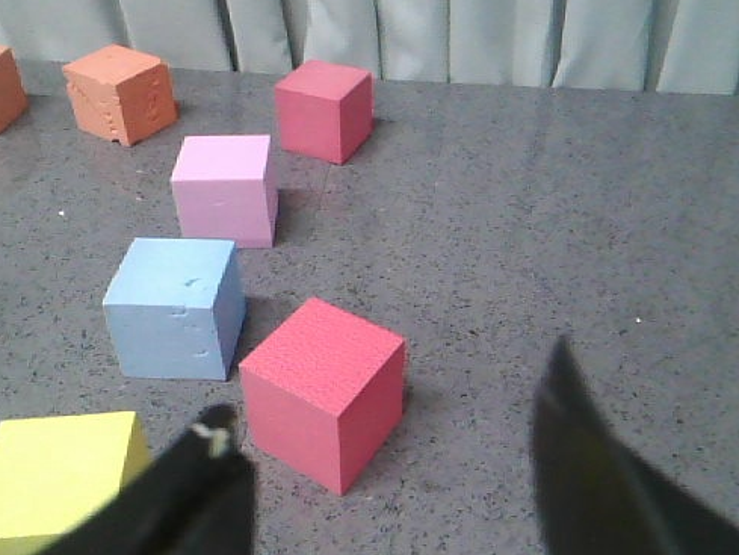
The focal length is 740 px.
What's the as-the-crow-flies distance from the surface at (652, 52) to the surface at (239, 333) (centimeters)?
About 49.9 cm.
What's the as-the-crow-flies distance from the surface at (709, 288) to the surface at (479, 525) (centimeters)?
About 24.8 cm.
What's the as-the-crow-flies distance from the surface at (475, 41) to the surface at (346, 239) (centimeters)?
About 29.0 cm.
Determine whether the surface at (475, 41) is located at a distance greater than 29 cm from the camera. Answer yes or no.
Yes.
